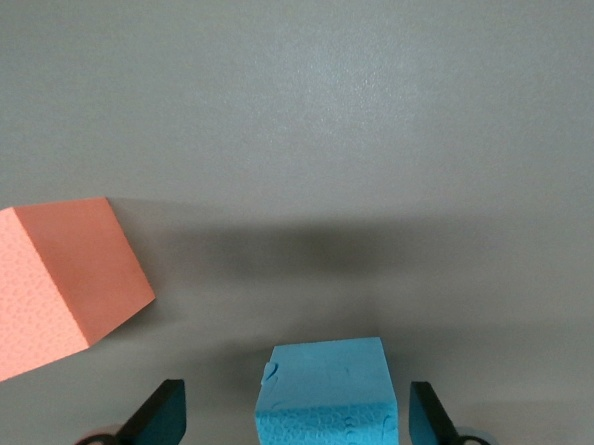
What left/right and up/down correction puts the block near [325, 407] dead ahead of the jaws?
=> Move the gripper 11 millimetres right and 1 millimetre down.
